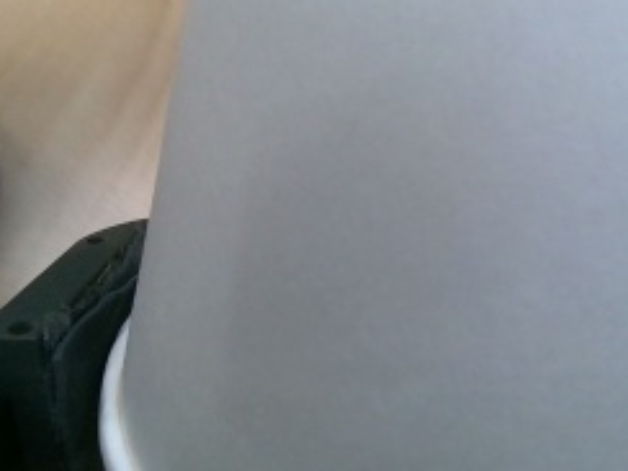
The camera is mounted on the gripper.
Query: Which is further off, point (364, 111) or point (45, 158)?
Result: point (45, 158)
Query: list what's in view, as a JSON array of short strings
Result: ["large smooth grey surface", "black gripper part", "white curved edge", "light tan wood-like surface"]
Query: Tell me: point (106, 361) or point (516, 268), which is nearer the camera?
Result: point (516, 268)
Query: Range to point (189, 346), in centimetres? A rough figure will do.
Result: 6 cm
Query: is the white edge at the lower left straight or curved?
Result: curved
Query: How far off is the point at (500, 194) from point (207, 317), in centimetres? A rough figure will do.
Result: 3 cm
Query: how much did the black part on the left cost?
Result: can't tell from a photo
